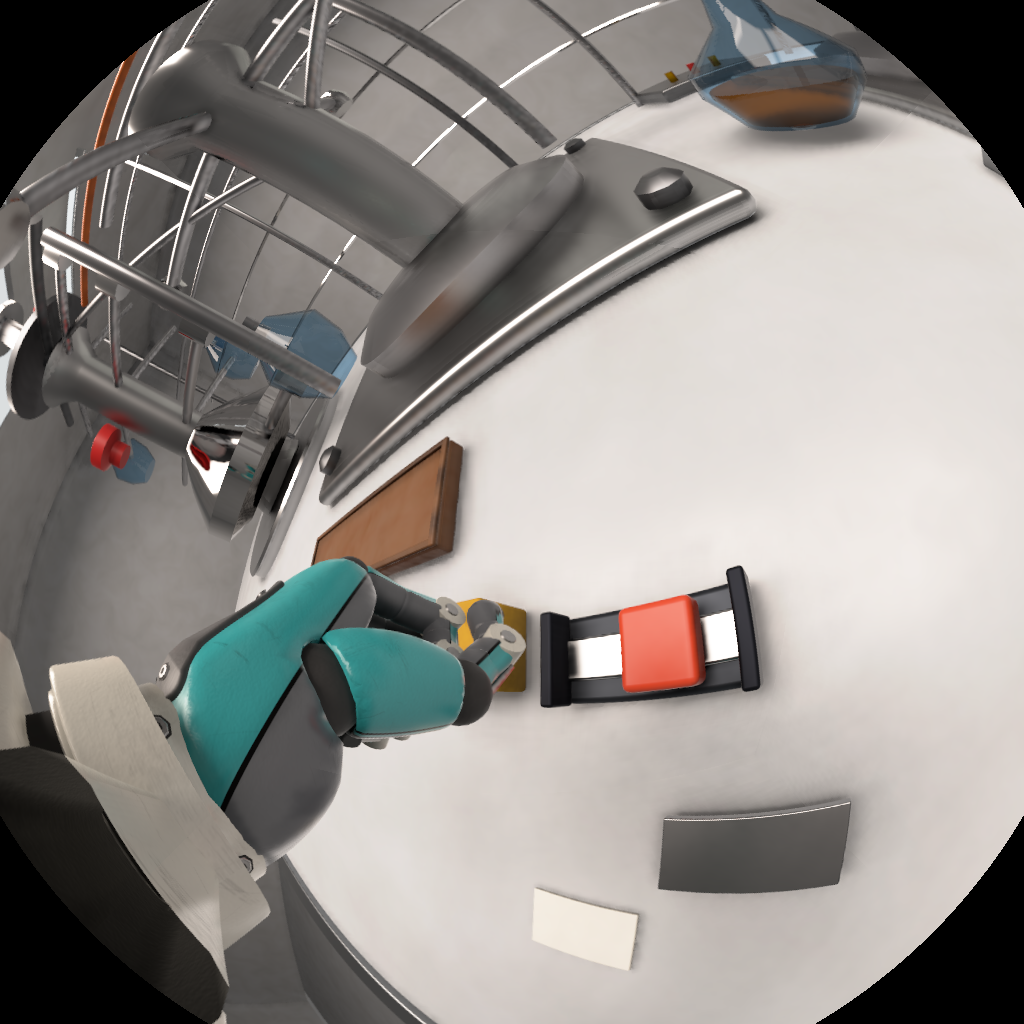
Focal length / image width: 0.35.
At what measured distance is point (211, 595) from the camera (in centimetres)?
320.2

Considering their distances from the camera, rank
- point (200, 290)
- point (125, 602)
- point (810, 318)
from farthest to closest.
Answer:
point (200, 290) > point (125, 602) > point (810, 318)

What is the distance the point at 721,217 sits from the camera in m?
0.201

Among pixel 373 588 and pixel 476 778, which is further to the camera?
pixel 476 778

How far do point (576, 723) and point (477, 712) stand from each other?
0.142 metres

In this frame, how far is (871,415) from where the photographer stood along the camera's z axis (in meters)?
0.113

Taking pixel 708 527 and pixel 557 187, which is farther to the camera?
pixel 557 187

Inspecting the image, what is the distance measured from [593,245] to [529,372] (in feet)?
0.515

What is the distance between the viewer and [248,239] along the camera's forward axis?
7.277 ft

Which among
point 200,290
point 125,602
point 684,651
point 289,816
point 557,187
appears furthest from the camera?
point 200,290

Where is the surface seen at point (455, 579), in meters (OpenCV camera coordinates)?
(-0.048, 0.057, 0.298)

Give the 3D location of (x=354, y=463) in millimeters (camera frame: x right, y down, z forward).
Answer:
(-263, -81, 556)

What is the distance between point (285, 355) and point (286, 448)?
0.824 m

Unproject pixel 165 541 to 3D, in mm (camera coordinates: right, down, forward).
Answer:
(-4190, 357, 2887)

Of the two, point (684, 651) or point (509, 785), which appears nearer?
point (684, 651)

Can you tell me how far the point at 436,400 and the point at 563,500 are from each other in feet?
0.856

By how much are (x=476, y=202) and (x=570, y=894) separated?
2.651 ft

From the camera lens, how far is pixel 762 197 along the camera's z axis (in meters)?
0.193

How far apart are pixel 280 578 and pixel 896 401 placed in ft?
3.938

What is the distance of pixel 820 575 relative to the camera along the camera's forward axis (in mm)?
117

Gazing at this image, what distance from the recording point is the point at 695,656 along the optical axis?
0.124 m

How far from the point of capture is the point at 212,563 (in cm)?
332.7

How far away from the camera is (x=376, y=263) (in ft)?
9.199
